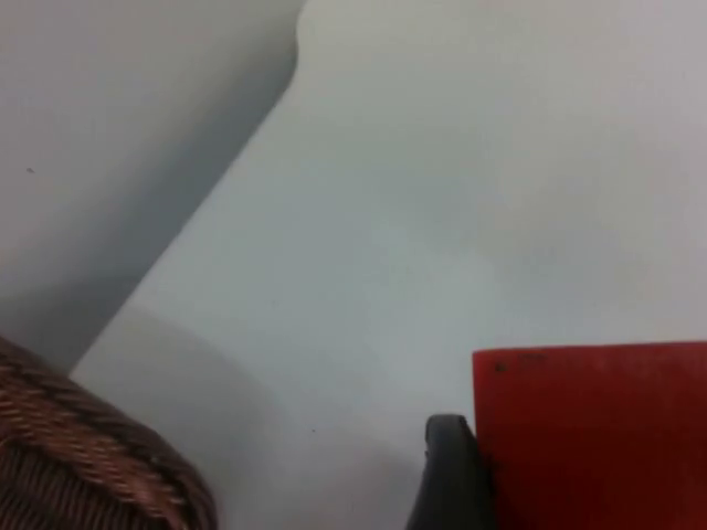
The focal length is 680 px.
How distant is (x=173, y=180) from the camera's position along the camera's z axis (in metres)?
0.42

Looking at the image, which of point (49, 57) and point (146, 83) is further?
point (146, 83)

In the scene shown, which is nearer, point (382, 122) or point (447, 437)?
point (447, 437)

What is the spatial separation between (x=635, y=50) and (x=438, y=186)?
124mm

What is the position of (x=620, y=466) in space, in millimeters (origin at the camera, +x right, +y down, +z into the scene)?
(37, 27, 97)

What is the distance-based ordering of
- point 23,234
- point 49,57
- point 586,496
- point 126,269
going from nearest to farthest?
point 586,496
point 49,57
point 23,234
point 126,269

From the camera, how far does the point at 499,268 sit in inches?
13.16

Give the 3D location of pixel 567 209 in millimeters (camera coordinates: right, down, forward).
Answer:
(103, -34, 336)

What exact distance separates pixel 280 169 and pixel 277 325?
0.307ft

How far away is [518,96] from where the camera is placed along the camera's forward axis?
1.199 ft

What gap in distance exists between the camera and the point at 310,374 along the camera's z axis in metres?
0.34

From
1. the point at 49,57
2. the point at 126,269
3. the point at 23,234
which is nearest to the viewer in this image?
the point at 49,57

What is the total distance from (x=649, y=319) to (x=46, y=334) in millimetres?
325

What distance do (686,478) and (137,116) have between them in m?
0.34

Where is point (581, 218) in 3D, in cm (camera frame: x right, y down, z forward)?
(10.9, -2.9, 33.3)

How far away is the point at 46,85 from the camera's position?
1.056 ft

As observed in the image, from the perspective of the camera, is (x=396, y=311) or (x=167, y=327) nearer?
(x=396, y=311)

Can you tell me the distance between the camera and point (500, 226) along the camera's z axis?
0.34m

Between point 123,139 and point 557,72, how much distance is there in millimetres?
237

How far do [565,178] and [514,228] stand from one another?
36mm

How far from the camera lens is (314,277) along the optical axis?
359 millimetres

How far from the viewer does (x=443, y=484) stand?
8.9 cm

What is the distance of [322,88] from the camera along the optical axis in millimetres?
401
